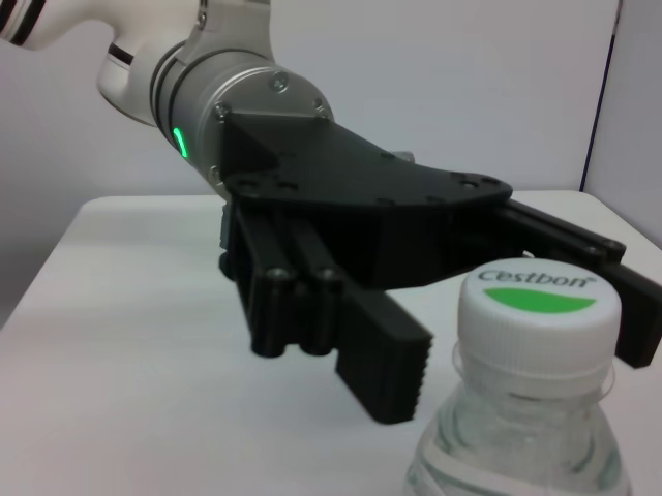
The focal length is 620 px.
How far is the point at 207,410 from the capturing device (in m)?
0.405

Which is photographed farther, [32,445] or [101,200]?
[101,200]

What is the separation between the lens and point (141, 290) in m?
0.535

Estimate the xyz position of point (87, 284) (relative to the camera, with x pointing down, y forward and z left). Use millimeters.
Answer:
(30, 540, 215)

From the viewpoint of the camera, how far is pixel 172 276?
55.9cm

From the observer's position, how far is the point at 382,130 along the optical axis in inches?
28.82

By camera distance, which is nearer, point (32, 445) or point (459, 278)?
point (32, 445)

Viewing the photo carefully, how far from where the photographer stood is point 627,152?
70.7cm

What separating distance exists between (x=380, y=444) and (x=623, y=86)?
534mm

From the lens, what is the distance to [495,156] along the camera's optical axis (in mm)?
765

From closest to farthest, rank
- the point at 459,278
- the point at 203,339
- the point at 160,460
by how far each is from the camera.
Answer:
the point at 160,460, the point at 203,339, the point at 459,278

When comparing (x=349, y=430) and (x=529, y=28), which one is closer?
(x=349, y=430)

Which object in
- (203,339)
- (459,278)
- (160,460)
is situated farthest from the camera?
(459,278)

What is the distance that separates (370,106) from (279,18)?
139 millimetres

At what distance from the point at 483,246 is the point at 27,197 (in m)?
0.630

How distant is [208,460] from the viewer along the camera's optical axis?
368mm

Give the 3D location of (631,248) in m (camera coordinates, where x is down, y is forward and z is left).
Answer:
(-0.001, 0.643, -0.298)

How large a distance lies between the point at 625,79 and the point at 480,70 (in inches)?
6.27

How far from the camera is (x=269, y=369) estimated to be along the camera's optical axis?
0.445 meters

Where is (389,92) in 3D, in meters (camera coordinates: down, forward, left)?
(-0.178, 0.711, -0.058)

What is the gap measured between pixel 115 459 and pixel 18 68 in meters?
0.451

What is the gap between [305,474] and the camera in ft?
1.180
